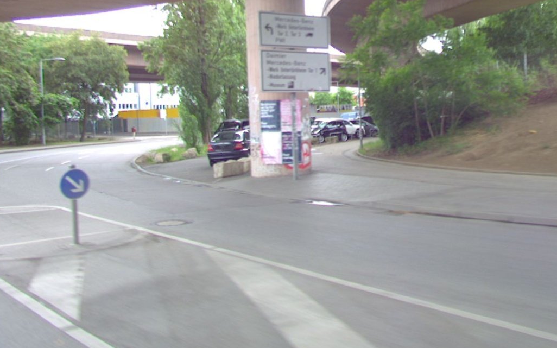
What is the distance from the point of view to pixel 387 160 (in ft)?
68.0

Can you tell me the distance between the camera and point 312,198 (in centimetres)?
1264

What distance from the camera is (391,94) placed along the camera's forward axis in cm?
2326

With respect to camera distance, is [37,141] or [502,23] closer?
[502,23]

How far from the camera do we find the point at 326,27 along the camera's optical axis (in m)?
16.1

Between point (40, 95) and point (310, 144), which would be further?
point (40, 95)

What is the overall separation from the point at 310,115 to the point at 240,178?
303 cm

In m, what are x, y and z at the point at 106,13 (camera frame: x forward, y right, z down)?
(32.98, -10.06, -9.24)

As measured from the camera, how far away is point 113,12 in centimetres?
3250

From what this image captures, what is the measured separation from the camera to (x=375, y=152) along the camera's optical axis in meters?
25.8

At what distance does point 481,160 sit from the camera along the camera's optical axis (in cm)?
1687

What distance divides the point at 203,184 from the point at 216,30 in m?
23.4

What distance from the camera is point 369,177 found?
15856mm

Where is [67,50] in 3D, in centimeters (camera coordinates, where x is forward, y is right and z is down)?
(6368, -2343, -1363)

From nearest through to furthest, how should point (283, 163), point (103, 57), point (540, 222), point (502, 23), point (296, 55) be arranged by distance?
point (540, 222) → point (296, 55) → point (283, 163) → point (502, 23) → point (103, 57)

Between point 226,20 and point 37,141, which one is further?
point 37,141

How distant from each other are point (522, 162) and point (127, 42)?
7381cm

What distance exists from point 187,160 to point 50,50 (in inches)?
1588

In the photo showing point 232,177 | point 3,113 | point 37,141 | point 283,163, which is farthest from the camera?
point 37,141

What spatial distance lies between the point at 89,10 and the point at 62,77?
112ft

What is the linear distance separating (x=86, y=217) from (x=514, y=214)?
788cm

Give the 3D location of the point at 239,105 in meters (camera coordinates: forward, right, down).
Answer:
(56.27, -3.89, -6.86)

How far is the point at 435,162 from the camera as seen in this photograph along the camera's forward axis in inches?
715
